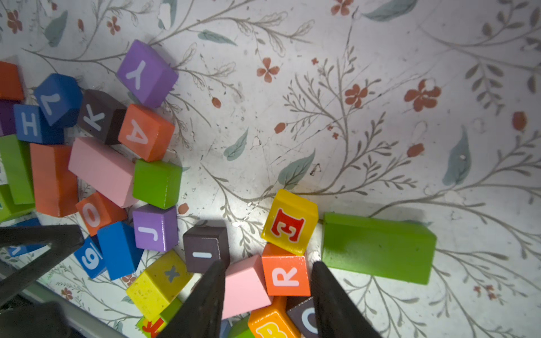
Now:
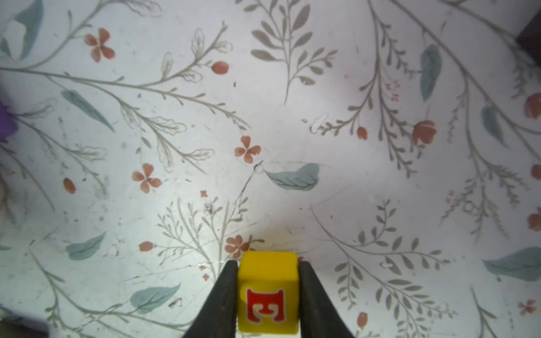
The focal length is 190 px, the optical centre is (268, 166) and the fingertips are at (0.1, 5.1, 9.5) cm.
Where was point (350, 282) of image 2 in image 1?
[488, 83]
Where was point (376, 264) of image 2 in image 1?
[514, 51]
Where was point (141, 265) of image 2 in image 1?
[280, 145]
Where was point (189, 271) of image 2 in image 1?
[319, 135]
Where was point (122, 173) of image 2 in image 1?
[249, 74]
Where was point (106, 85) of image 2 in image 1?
[224, 13]
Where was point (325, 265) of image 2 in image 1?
[452, 78]
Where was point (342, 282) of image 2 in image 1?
[478, 87]
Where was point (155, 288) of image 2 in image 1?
[295, 162]
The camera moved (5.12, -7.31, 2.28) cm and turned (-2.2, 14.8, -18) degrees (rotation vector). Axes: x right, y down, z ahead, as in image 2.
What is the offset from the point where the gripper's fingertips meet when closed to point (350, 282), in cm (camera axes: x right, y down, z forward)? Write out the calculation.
Match in image 1: (488, 83)
Lens distortion: small, but non-square pixels can throw off triangulation
Estimated depth ≈ 10.8 cm
Right of the camera ≈ 4.7 cm
Down from the camera ≈ 6.2 cm
From the fingertips = (right, down, depth) − fingertips = (4.7, 6.2, 10.8) − (0.1, 5.1, 9.5) = (4.6, 1.1, 1.3) cm
Is that point where the fingertips would close? maybe
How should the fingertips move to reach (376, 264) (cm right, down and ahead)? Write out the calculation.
Match in image 1: (514, 51)
Lens distortion: small, but non-square pixels can throw off triangulation
Estimated depth ≈ 10.6 cm
Right of the camera ≈ 6.0 cm
Down from the camera ≈ 5.1 cm
From the fingertips = (right, down, depth) − fingertips = (6.0, 5.1, 10.6) − (0.1, 5.1, 9.5) = (5.9, 0.0, 1.1) cm
Is that point where the fingertips would close? no
